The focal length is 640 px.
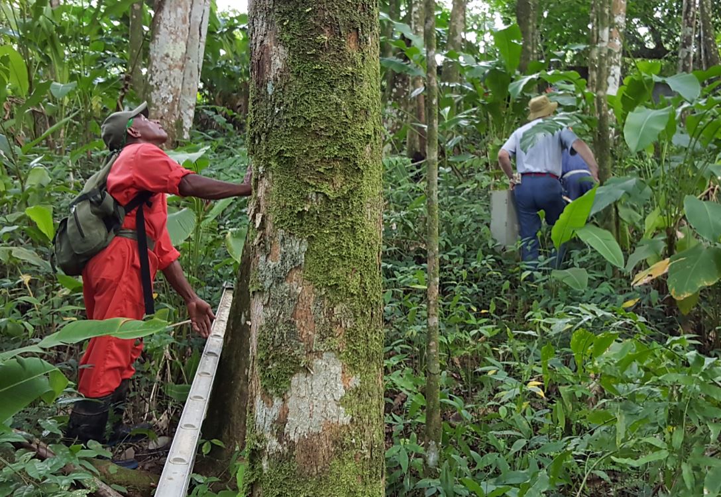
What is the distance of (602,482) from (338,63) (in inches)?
94.3

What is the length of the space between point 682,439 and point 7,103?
6.58 metres

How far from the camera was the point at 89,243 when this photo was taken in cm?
324

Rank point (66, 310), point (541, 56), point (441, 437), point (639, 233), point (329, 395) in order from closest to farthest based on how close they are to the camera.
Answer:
point (329, 395) → point (441, 437) → point (66, 310) → point (639, 233) → point (541, 56)

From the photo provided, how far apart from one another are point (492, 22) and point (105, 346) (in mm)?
12152

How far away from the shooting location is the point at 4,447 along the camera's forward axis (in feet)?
8.09

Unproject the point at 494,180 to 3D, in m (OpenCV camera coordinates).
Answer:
(1.30, -0.66, 6.18)

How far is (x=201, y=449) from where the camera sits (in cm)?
325

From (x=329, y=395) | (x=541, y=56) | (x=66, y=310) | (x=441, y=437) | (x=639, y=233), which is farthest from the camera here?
(x=541, y=56)

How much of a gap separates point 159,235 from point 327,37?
2.22 m

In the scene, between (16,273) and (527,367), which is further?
(16,273)

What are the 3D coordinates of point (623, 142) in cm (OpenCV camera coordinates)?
(245, -99, 593)

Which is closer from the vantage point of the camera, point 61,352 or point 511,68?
point 61,352

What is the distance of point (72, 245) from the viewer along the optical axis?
3.26 m

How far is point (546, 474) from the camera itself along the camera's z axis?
242 cm

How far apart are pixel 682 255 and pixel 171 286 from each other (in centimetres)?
324

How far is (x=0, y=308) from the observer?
3.72 m

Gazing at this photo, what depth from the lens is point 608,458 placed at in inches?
99.9

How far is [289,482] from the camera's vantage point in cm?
156

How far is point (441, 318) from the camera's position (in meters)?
4.03

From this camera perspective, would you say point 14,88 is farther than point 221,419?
Yes

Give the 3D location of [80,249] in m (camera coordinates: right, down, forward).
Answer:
(-1.43, 0.00, 3.25)

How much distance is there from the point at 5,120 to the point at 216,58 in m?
3.92
